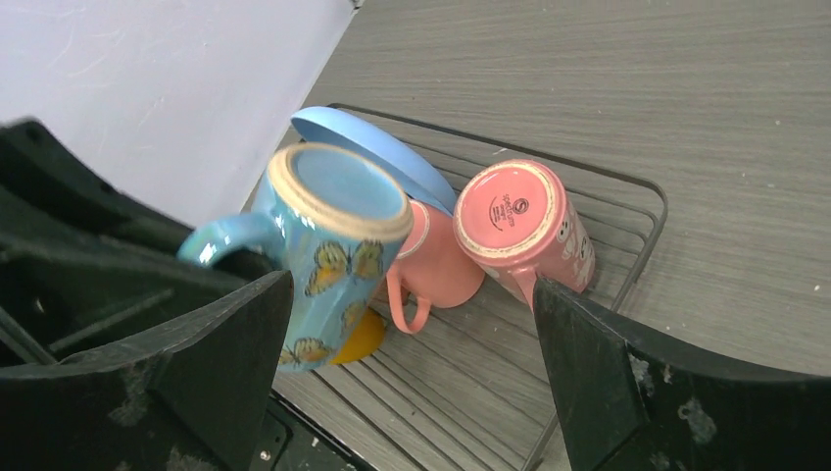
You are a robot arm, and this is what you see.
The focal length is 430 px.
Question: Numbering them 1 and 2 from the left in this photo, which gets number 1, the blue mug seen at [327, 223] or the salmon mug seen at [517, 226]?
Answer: the blue mug

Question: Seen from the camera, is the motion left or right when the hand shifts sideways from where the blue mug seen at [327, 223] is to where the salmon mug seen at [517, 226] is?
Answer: right

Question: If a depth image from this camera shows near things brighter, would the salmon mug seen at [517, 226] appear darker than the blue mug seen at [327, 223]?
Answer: yes

